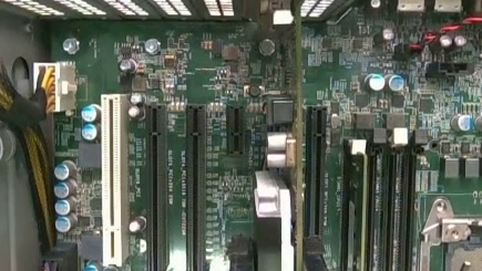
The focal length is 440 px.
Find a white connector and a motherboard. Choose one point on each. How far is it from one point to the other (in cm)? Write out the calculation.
White connector: at (113, 105), depth ≈ 21.2 cm
Motherboard: at (441, 142), depth ≈ 22.7 cm
Offset in the image plane ≈ 16.7 cm
Depth offset = 22.7 − 21.2 = 1.5 cm
Distance = √(offset in the image plane² + depth offset²) = √(16.7² + 1.5²) = 16.8 cm
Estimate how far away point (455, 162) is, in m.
0.224
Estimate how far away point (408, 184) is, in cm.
22.6
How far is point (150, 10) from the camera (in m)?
0.198
